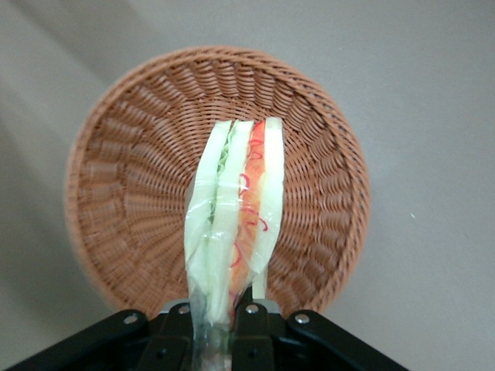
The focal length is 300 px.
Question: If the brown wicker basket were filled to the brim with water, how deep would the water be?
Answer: 4.5 cm

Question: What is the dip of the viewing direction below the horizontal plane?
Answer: 83 degrees

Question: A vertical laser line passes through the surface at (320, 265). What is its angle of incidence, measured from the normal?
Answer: 63 degrees

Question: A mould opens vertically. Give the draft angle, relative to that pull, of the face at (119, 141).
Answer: 33 degrees

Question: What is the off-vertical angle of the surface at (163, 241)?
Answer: 87 degrees

